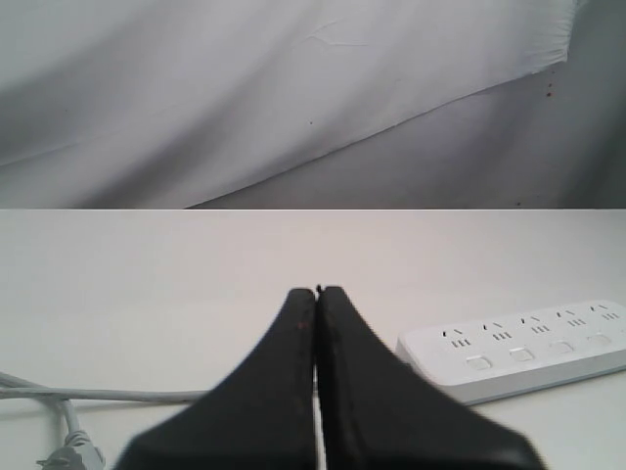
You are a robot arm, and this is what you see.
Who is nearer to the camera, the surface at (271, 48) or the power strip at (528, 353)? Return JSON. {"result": "power strip at (528, 353)"}
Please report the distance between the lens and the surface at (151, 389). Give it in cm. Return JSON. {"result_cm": 38.3}
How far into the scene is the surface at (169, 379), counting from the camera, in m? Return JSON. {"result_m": 0.393}
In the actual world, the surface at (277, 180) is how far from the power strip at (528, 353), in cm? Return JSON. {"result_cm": 60.4}
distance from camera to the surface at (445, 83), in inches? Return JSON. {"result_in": 36.1}
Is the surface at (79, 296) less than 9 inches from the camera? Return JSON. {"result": false}
